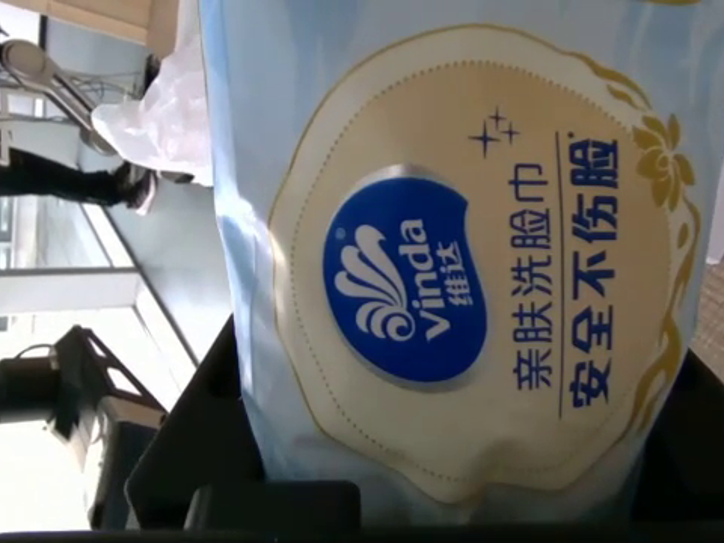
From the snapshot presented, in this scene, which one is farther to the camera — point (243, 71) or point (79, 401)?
point (79, 401)

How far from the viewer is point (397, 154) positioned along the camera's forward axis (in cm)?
6.4

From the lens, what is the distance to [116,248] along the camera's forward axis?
10.321 feet

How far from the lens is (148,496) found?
0.072 meters

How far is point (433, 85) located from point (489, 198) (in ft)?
0.054

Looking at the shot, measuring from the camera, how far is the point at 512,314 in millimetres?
65

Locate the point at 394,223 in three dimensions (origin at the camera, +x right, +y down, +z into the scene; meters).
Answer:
(0.004, -0.006, 0.064)

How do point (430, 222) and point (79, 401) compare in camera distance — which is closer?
point (430, 222)

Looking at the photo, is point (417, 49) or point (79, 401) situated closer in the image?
point (417, 49)

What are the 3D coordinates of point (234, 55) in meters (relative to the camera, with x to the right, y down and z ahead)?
(-0.017, -0.029, 0.066)

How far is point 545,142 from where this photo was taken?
0.062 meters

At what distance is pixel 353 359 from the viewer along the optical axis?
6.9cm

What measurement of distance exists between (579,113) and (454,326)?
32 mm

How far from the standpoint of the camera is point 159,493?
72 millimetres

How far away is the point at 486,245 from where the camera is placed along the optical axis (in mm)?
64

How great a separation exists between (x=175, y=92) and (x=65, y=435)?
59.2 centimetres

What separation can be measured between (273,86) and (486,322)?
0.139ft

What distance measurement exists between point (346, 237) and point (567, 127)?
32mm

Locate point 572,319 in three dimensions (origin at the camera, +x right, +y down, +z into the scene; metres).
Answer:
(0.028, 0.006, 0.064)

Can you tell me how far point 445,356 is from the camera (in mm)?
67
